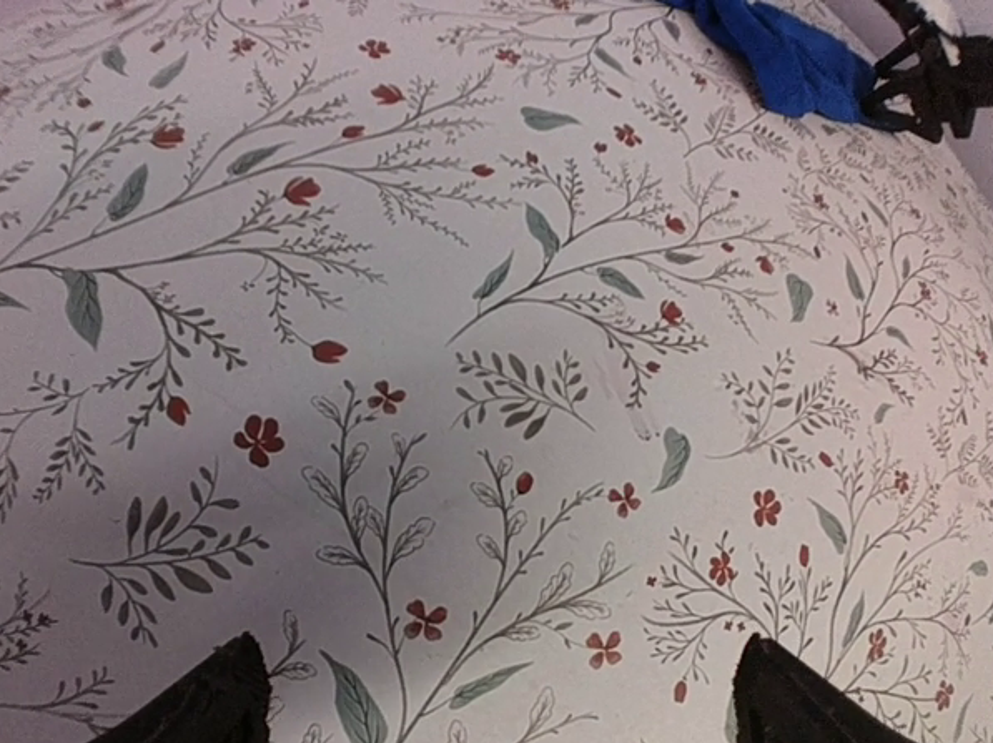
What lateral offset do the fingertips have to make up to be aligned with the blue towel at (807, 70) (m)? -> 0.221 m to the right
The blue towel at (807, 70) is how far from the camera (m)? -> roughly 0.325 m
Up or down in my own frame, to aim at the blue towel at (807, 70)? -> up
